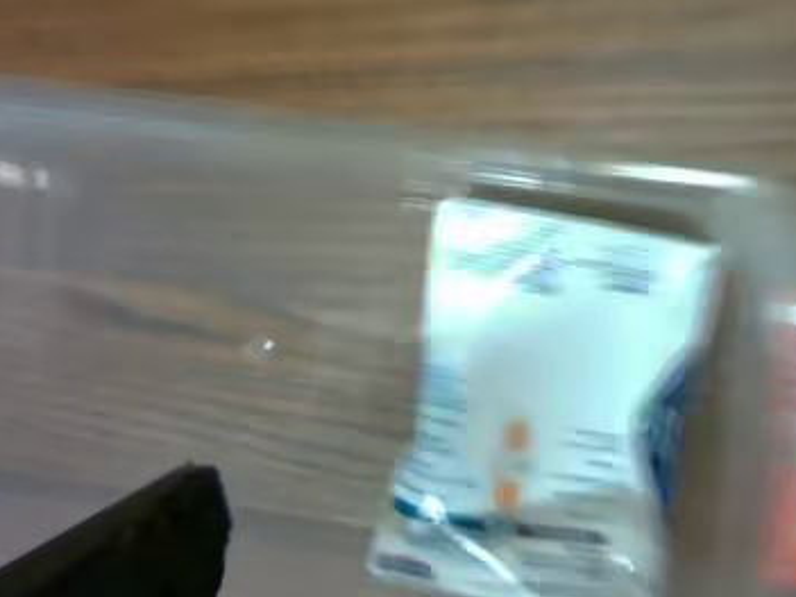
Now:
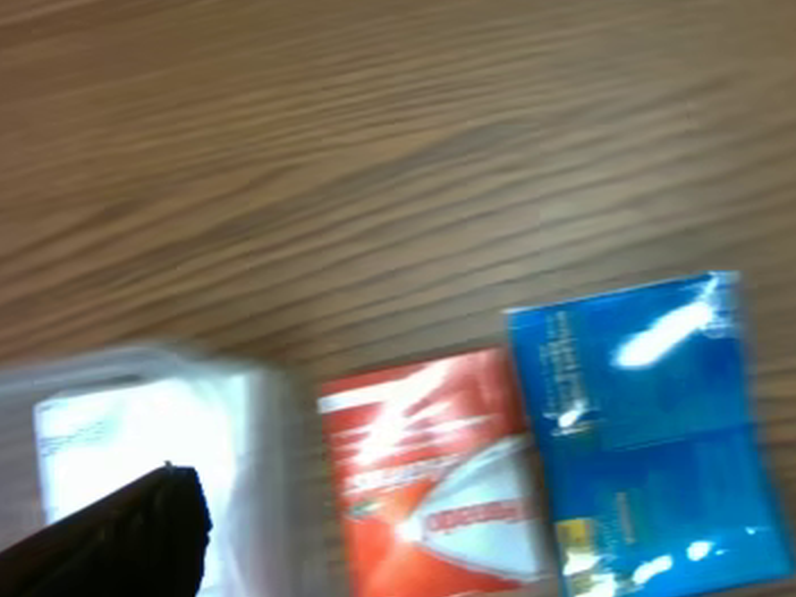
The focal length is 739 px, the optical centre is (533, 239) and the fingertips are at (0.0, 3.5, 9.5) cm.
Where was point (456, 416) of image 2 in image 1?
out of view
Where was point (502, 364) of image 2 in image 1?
out of view
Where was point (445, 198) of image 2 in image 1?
out of view
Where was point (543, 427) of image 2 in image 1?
out of view
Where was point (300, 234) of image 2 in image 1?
[744, 93]
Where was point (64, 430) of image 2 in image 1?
[480, 247]
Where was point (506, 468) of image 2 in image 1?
out of view
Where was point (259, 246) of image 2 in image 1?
[690, 91]
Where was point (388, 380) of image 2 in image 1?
out of view
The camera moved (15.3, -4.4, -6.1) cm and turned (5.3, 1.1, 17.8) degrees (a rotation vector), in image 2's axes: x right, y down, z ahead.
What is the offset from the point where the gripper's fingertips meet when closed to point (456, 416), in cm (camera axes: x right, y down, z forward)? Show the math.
In image 1: out of view, so can't triangulate
Estimated depth ~ 27.4 cm
Right of the camera = (x - centre x) * depth / focal length = (456 - 533) * 27.4 / 739 = -2.9 cm
Down from the camera = (y - centre y) * depth / focal length = (416 - 239) * 27.4 / 739 = 6.6 cm
Offset = (right, down, depth) - fingertips = (-2.9, 6.6, 27.4) - (0.0, 3.5, 9.5) = (-2.9, 3.1, 17.9) cm
Would the fingertips close on that exact spot? no
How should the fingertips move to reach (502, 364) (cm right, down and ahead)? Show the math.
In image 1: out of view, so can't triangulate
Estimated depth ~ 27.9 cm
Right of the camera = (x - centre x) * depth / focal length = (502 - 533) * 27.9 / 739 = -1.2 cm
Down from the camera = (y - centre y) * depth / focal length = (364 - 239) * 27.9 / 739 = 4.7 cm
Offset = (right, down, depth) - fingertips = (-1.2, 4.7, 27.9) - (0.0, 3.5, 9.5) = (-1.2, 1.2, 18.4) cm
Would the fingertips close on that exact spot? no
